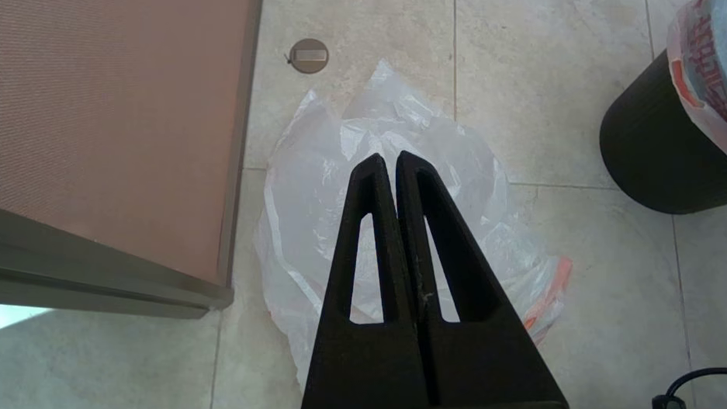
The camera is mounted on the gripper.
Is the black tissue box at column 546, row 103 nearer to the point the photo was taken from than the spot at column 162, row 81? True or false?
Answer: not in this picture
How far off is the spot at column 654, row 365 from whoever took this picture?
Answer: 0.682 meters
